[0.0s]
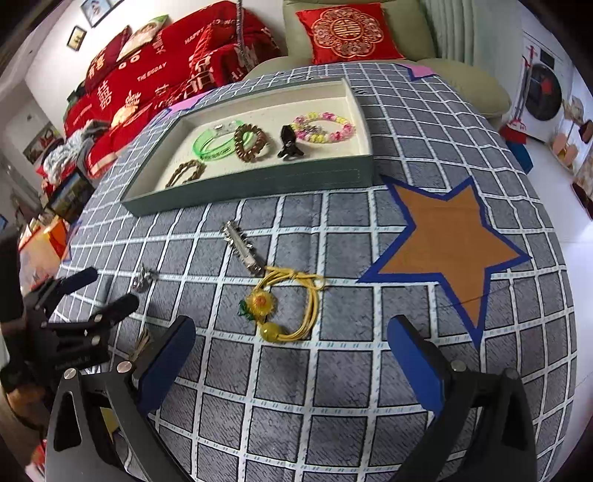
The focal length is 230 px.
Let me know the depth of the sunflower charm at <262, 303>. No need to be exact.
The sunflower charm at <262, 303> has a depth from the camera of 15 cm.
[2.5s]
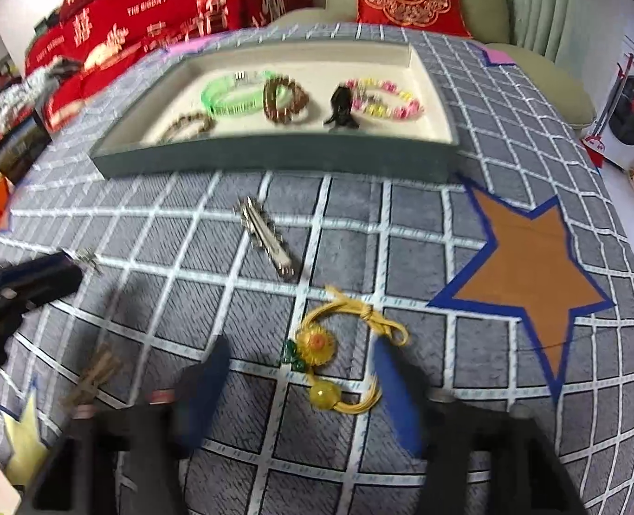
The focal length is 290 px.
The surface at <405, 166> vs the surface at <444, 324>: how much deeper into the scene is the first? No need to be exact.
The depth offset of the surface at <405, 166> relative to the surface at <444, 324> is 4 cm.
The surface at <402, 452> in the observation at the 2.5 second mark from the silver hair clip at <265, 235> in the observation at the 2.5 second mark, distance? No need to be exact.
The actual distance between the surface at <402, 452> in the observation at the 2.5 second mark and the silver hair clip at <265, 235> in the observation at the 2.5 second mark is close to 13 cm.
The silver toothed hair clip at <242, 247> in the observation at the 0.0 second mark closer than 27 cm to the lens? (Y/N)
Y
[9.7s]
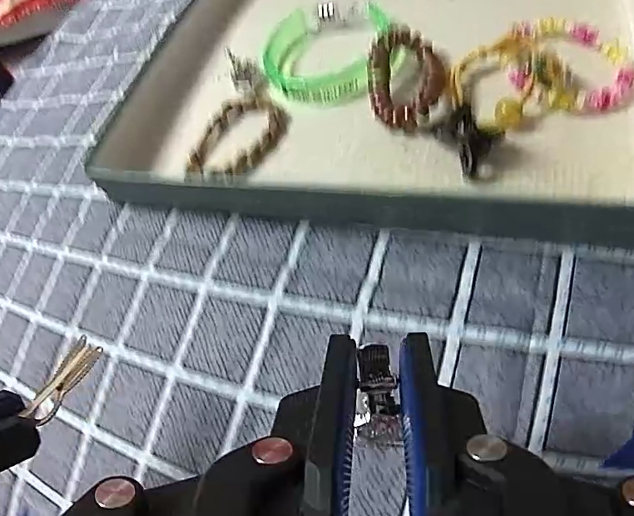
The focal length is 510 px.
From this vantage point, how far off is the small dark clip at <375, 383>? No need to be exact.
The range from the camera to the small dark clip at <375, 383> is 12 cm.
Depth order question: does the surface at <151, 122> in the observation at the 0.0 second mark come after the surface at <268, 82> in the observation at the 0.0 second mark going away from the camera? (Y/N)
Y
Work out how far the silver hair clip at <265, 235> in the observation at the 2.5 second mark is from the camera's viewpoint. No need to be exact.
The depth at the silver hair clip at <265, 235> in the observation at the 2.5 second mark is 16 cm.
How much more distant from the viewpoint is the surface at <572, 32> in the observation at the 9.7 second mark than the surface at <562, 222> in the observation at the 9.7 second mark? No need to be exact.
Subtracting the depth of the surface at <562, 222> in the observation at the 9.7 second mark from that of the surface at <572, 32> in the observation at the 9.7 second mark gives 5 cm.
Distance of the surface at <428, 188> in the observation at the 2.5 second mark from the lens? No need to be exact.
The surface at <428, 188> in the observation at the 2.5 second mark is at a depth of 17 cm.
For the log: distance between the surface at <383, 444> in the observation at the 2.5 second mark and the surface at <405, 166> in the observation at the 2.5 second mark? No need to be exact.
The surface at <405, 166> in the observation at the 2.5 second mark lies at a distance from the surface at <383, 444> in the observation at the 2.5 second mark of about 16 cm.
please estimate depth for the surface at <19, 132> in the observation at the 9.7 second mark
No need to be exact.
Relative to the camera, the surface at <19, 132> in the observation at the 9.7 second mark sits at a depth of 39 cm.
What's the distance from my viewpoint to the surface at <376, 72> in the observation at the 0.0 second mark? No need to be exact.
Seen from the camera, the surface at <376, 72> in the observation at the 0.0 second mark lies at a depth of 33 cm.
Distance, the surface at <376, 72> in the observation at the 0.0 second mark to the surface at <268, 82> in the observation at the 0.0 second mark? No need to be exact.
The actual distance between the surface at <376, 72> in the observation at the 0.0 second mark and the surface at <268, 82> in the observation at the 0.0 second mark is close to 23 cm.
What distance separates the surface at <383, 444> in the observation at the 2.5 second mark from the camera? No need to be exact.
The surface at <383, 444> in the observation at the 2.5 second mark has a depth from the camera of 10 cm.
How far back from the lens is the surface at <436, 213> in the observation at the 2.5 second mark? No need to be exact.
The estimated depth of the surface at <436, 213> in the observation at the 2.5 second mark from the camera is 16 cm.
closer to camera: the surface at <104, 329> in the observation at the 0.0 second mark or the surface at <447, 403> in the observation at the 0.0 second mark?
Between the surface at <104, 329> in the observation at the 0.0 second mark and the surface at <447, 403> in the observation at the 0.0 second mark, the lens is nearest to the surface at <447, 403> in the observation at the 0.0 second mark.
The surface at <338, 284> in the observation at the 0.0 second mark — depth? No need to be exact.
The surface at <338, 284> in the observation at the 0.0 second mark lies at roughly 15 cm from the camera.
